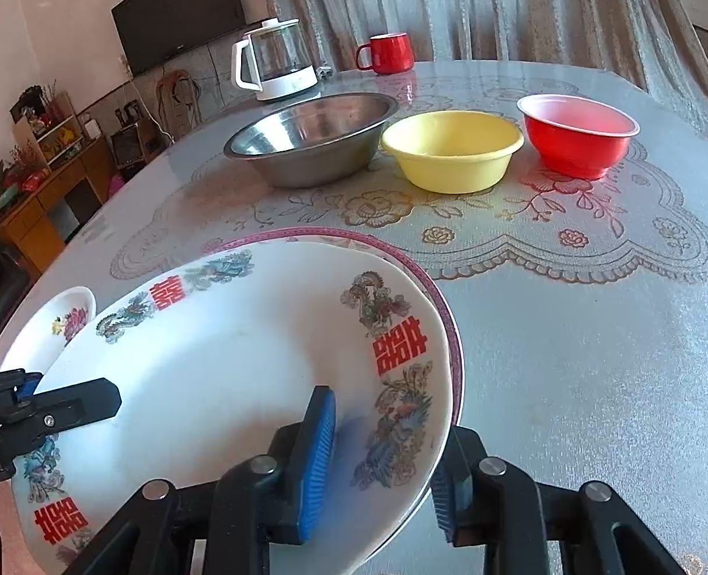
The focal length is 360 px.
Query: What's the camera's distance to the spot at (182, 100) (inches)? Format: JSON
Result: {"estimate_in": 77.0}
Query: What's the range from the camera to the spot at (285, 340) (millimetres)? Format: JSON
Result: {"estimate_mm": 168}
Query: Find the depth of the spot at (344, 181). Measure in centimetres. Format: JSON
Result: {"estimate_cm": 31.8}
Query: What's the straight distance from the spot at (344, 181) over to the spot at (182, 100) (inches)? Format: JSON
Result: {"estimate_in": 90.6}
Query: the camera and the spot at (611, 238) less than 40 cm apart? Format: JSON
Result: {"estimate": true}
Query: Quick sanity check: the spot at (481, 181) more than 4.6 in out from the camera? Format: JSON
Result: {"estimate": true}
